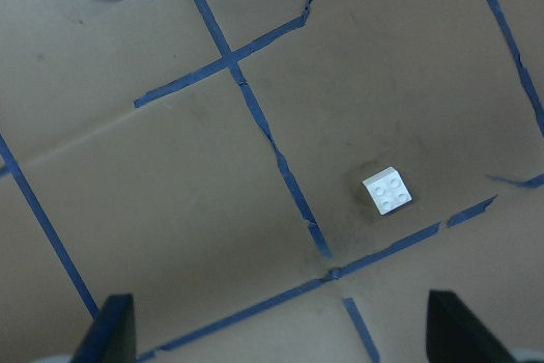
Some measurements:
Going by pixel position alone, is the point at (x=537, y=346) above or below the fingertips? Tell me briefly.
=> In the photo, the point at (x=537, y=346) is below the fingertips.
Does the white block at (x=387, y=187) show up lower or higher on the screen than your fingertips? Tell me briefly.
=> In the picture, the white block at (x=387, y=187) appears higher than the fingertips.
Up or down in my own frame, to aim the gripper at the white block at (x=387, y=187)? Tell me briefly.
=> Shift down.
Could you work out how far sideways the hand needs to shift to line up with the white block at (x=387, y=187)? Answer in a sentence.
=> The side-to-side move that centers the gripper on the white block at (x=387, y=187) is 121 mm to the right.
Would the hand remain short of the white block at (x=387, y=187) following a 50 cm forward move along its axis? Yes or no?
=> no
